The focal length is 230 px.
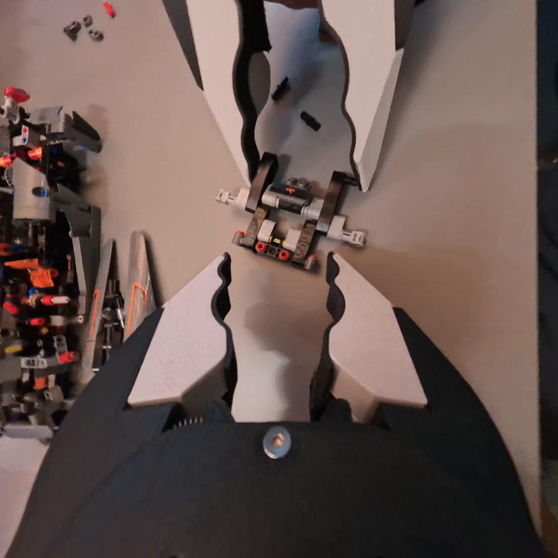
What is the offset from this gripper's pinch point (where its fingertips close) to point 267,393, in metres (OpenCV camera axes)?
(-0.008, 0.095, 0.011)

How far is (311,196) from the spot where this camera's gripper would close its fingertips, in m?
0.04

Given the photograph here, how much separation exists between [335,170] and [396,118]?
4.9 centimetres

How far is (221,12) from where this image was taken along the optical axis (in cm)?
10.0

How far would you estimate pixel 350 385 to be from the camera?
0.215 ft

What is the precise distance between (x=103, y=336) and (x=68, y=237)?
10.3 cm

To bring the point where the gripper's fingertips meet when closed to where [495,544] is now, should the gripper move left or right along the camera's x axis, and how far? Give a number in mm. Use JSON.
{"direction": "right", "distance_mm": 34}

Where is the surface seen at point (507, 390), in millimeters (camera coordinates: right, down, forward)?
(125, 61, 128)

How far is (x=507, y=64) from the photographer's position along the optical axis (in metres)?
0.14

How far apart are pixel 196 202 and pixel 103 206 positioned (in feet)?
0.32

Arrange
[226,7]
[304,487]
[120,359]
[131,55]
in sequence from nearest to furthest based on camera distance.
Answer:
1. [304,487]
2. [120,359]
3. [226,7]
4. [131,55]

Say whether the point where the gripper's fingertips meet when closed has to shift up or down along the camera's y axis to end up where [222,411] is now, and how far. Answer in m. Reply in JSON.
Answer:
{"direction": "down", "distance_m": 0.048}

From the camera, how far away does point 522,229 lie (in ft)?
0.43

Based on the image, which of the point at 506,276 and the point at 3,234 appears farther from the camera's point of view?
the point at 3,234

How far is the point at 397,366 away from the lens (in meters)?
0.07

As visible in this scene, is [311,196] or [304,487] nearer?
[304,487]

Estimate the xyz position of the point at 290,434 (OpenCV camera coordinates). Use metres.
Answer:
(0.002, 0.034, 0.050)

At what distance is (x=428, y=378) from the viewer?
0.07m

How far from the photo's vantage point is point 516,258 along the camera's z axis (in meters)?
0.13

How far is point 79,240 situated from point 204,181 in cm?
11.6

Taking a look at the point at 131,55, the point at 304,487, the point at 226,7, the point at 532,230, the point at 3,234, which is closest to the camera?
the point at 304,487

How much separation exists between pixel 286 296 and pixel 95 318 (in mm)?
155

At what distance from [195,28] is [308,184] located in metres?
0.09

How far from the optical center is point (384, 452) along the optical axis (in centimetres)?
4.8

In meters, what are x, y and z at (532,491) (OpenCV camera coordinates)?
(0.133, 0.111, 0.123)

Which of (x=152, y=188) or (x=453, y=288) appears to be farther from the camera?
(x=152, y=188)

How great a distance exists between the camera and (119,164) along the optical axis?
21.0 centimetres
